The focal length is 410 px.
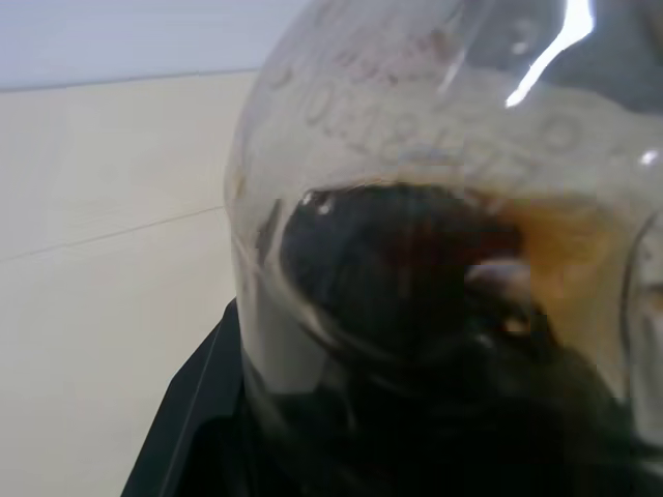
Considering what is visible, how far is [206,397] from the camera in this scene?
0.07 metres

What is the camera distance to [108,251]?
0.24 meters

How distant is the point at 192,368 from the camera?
0.230ft

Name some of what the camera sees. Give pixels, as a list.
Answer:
- drink (404,269)

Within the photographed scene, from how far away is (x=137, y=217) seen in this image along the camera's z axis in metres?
0.27

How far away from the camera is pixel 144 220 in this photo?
0.27m

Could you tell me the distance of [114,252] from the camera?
0.789 feet
